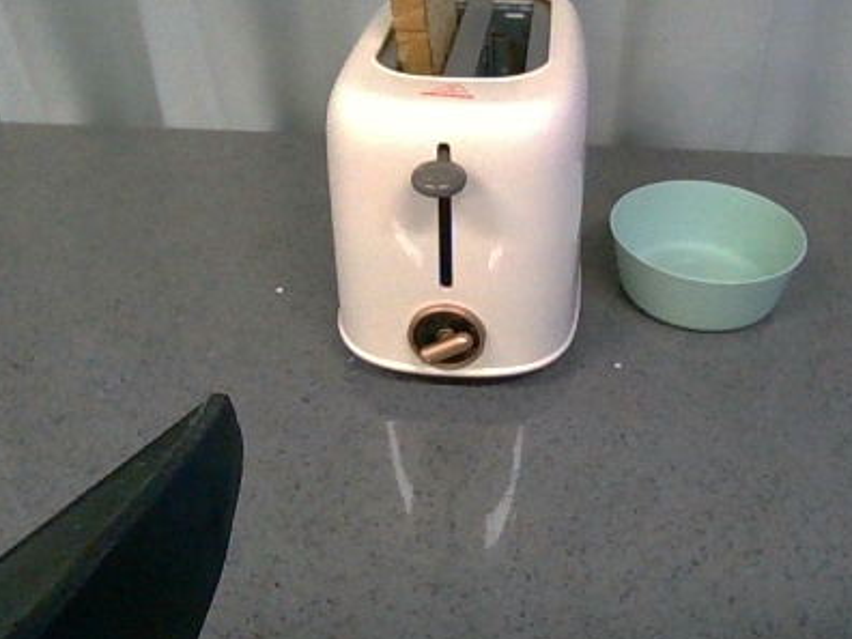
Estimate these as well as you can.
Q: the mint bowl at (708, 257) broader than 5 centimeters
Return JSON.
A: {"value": true}
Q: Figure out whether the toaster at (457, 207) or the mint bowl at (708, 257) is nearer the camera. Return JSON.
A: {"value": "toaster"}
